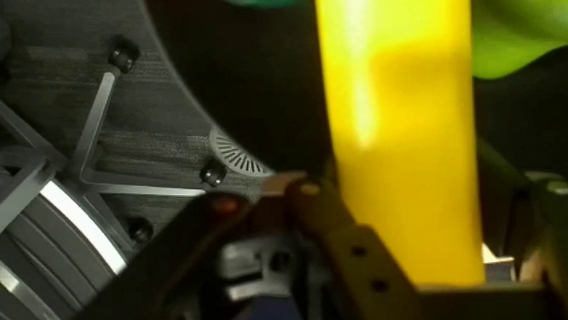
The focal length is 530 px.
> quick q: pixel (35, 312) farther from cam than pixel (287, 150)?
yes
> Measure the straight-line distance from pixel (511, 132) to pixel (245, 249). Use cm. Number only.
11.5
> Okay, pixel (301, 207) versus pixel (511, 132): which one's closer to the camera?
pixel (301, 207)
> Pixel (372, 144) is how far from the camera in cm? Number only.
14.3
